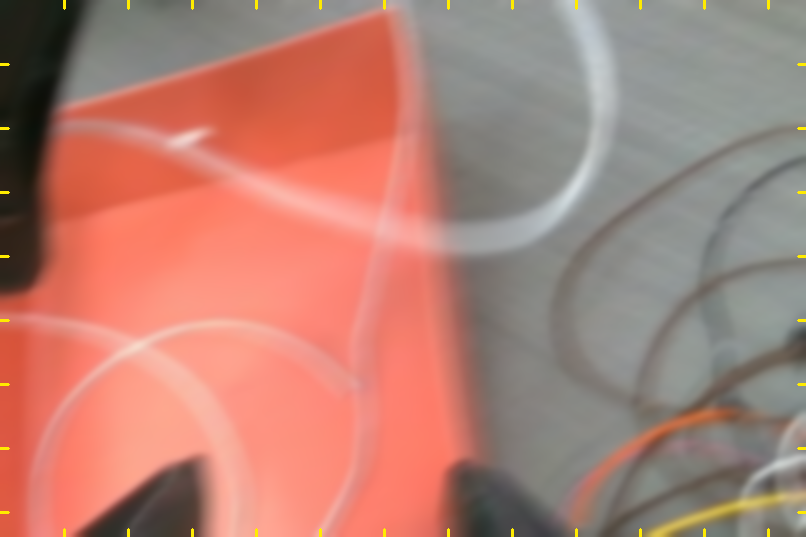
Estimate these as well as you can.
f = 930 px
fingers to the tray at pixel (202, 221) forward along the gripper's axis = 0.215 m
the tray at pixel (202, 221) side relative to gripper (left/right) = left
